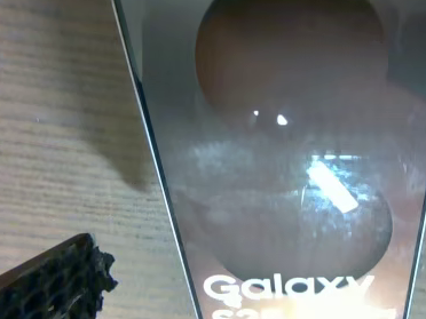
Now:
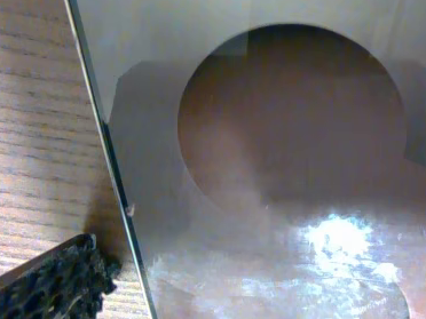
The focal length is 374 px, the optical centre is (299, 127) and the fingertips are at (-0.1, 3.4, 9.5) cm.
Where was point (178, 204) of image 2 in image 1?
[196, 128]
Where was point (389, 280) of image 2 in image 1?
[375, 189]
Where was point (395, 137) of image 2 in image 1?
[377, 66]
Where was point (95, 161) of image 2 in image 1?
[122, 94]
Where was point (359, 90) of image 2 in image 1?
[346, 23]
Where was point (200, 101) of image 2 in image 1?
[215, 35]
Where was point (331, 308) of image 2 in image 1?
[326, 215]
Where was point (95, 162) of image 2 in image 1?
[122, 95]
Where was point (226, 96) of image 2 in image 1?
[235, 32]
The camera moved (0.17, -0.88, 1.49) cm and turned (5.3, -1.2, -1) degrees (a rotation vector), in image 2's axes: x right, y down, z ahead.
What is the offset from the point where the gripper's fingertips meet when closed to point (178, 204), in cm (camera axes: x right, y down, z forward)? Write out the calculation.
Match in image 1: (196, 128)
Lens distortion: small
Without the rotation = (196, 128) rotated by (-5.3, 1.2, 1) degrees = (204, 161)
Disparity in y = 161 - 204 = -43 px
Pixels from centre = 161 - 127 = 34 px
Depth = (focal length * move down - pixels from centre * move ahead) / disparity = (374 * (-0.88) - 34 * 1.49) / (-43) = (-329.12 - 50.66) / (-43) = -379.78 / (-43) = 8.8 cm
Right of the camera = (x - centre x) * depth / focal length = (178 - 299) * 8.8 / 374 = -2.8 cm
Down from the camera = (y - centre y) * depth / focal length = (204 - 127) * 8.8 / 374 = 1.8 cm
Offset = (right, down, depth) - fingertips = (-2.8, 1.8, 8.8) - (-0.1, 3.4, 9.5) = (-2.7, -1.6, -0.7) cm
Is that point where the fingertips would close? maybe
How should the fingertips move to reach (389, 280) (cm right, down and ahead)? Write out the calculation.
Match in image 1: (375, 189)
Lens distortion: small
Without the rotation = (375, 189) rotated by (-5.3, 1.2, 1) degrees = (383, 227)
Disparity in y = 227 - 280 = -53 px
Pixels from centre = 227 - 127 = 100 px
Depth = (focal length * move down - pixels from centre * move ahead) / disparity = (374 * (-0.88) - 100 * 1.49) / (-53) = (-329.12 - 149) / (-53) = -478.12 / (-53) = 9.0 cm
Right of the camera = (x - centre x) * depth / focal length = (389 - 299) * 9.0 / 374 = 2.2 cm
Down from the camera = (y - centre y) * depth / focal length = (280 - 127) * 9.0 / 374 = 3.7 cm
Offset = (right, down, depth) - fingertips = (2.2, 3.7, 9.0) - (-0.1, 3.4, 9.5) = (2.3, 0.3, -0.5) cm
Is that point where the fingertips would close? maybe
